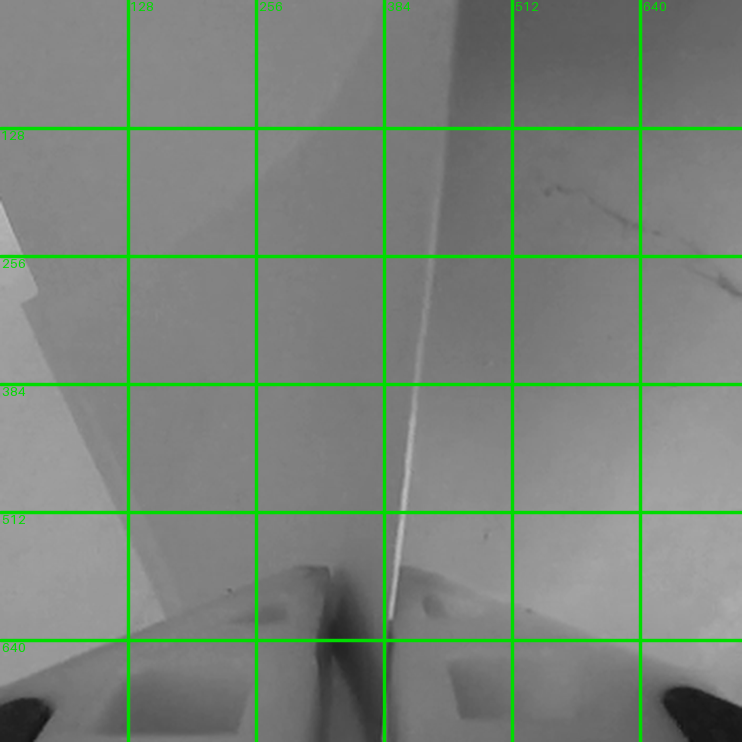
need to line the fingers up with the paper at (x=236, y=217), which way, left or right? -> Going by the photo, left.
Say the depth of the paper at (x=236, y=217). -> It's roughly 0.11 m from the lens.
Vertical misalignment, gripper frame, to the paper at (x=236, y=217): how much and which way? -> About 0.03 m up.
